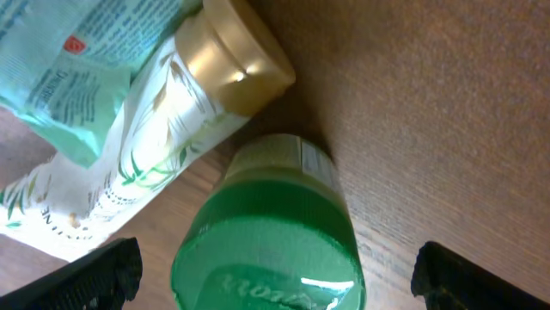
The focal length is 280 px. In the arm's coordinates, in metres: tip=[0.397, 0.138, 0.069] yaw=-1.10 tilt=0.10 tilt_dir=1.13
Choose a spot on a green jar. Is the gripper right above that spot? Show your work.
Green jar: at (268, 257)
Going straight down, the gripper lands at: (271, 256)
Offset right in the picture ≈ -0.001 m
Offset up in the picture ≈ 0.004 m
Picture right, in the arm's axes = (cos(yaw), sin(yaw)) = (cos(-1.10), sin(-1.10)) = (0.454, -0.891)
Picture up, in the arm's axes = (-sin(yaw), cos(yaw)) = (0.891, 0.454)
Move = offset right · picture right + offset up · picture up = -0.001 · (0.454, -0.891) + 0.004 · (0.891, 0.454) = (0.003, 0.003) m
Goal = tip + move = (0.397, 0.138) + (0.003, 0.003) = (0.400, 0.141) m
Distance to move = √(0.003² + 0.003²) = 0.004 m
Lined up (within 0.02 m)? 0.004 < 0.02, so yes
